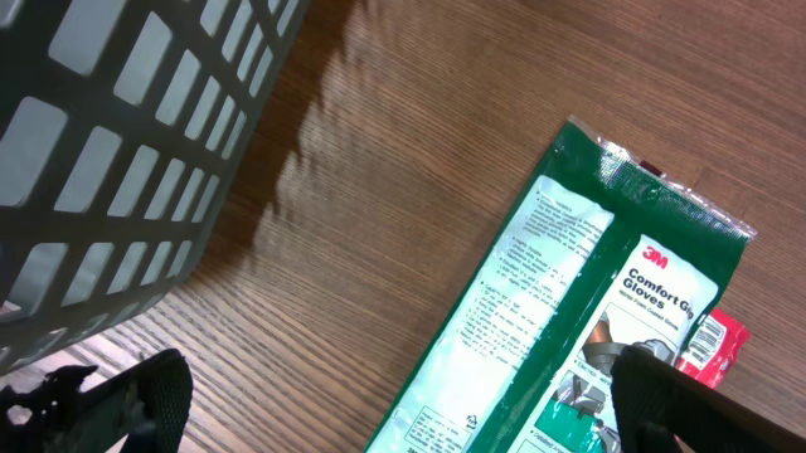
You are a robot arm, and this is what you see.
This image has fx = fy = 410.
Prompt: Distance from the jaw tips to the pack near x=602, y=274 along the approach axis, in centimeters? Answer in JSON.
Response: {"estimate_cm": 13.6}

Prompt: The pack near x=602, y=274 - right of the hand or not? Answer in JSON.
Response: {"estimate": true}

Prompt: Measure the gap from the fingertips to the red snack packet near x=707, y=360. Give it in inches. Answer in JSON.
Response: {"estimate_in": 9.7}

